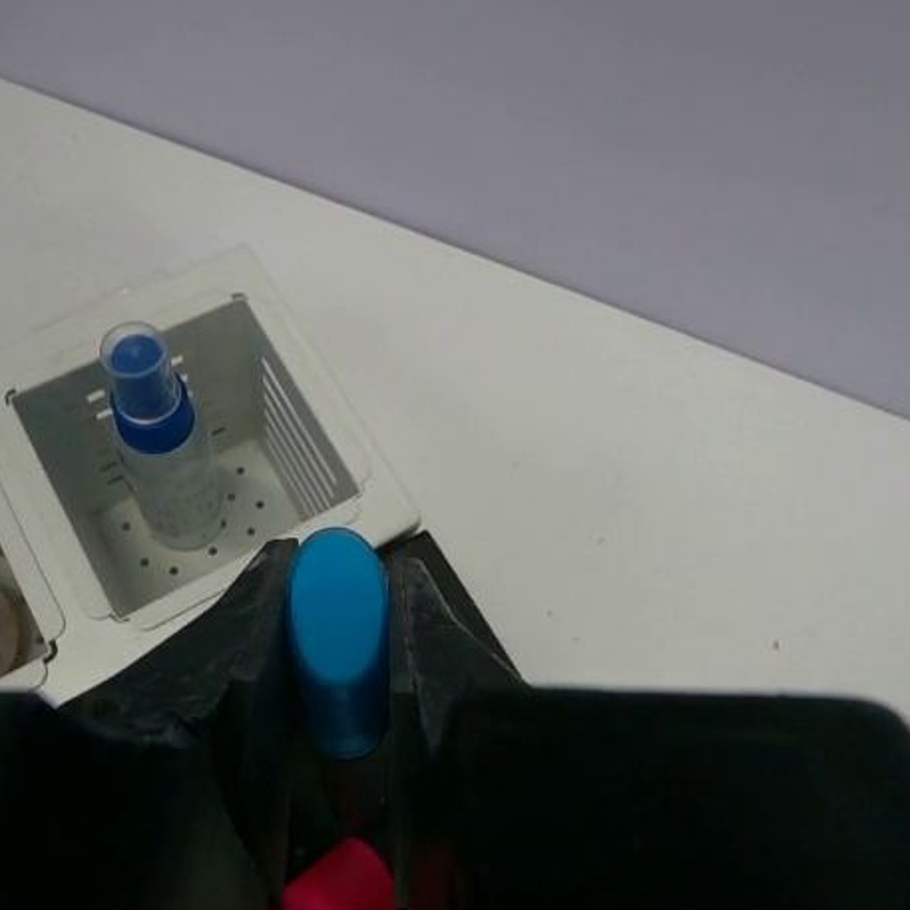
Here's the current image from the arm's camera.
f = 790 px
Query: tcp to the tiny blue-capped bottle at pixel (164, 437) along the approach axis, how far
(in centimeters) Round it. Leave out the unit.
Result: 7
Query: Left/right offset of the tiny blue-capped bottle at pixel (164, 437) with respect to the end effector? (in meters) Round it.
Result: 0.06 to the left
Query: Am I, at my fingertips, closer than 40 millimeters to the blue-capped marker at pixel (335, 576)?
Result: yes
